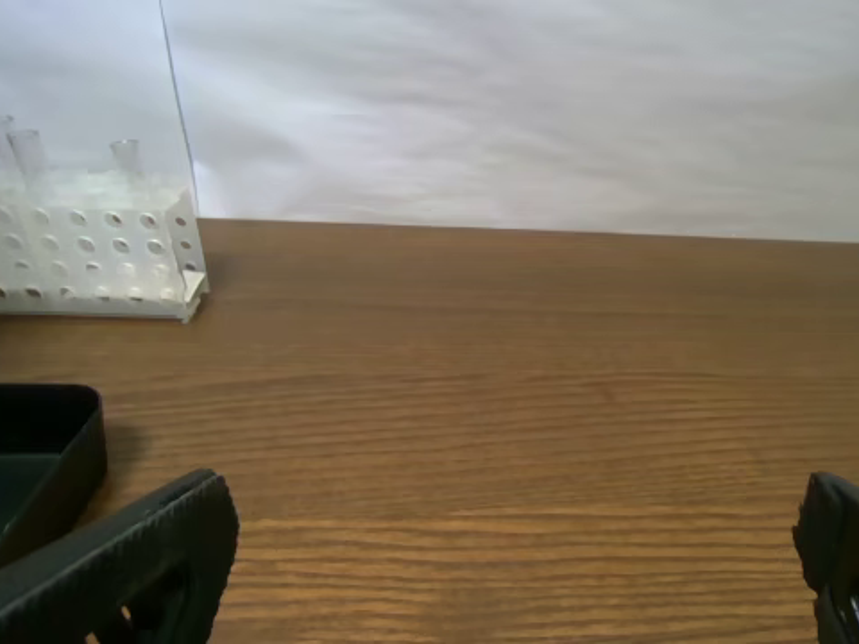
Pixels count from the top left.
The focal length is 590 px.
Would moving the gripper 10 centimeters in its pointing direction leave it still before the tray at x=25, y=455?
Yes
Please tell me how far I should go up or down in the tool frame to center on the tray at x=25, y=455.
Down: 13.5 centimeters
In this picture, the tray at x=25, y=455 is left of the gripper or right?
Left
